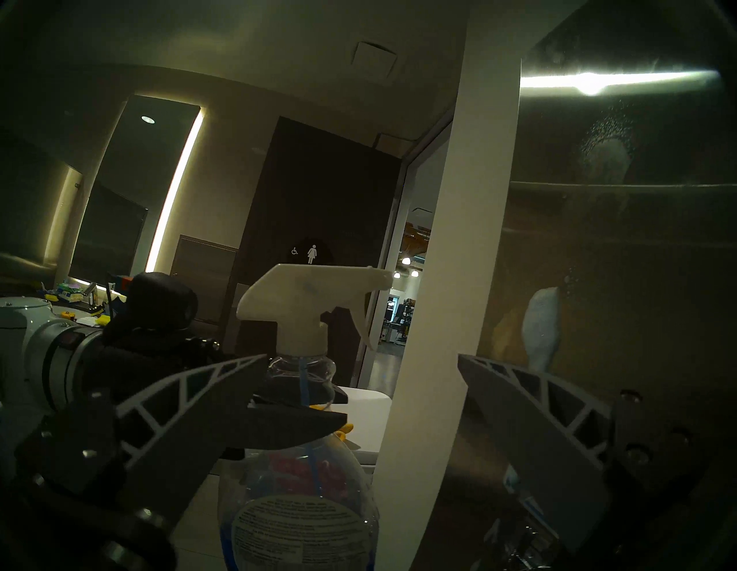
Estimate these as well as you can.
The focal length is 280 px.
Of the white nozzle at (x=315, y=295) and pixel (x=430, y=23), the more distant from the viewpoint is pixel (x=430, y=23).
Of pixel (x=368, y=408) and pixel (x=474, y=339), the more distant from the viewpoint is pixel (x=368, y=408).
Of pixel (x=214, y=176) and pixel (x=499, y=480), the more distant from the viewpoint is pixel (x=214, y=176).
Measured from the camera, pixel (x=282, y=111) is 1.937 meters away.
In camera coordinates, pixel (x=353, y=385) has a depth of 1.922 meters.
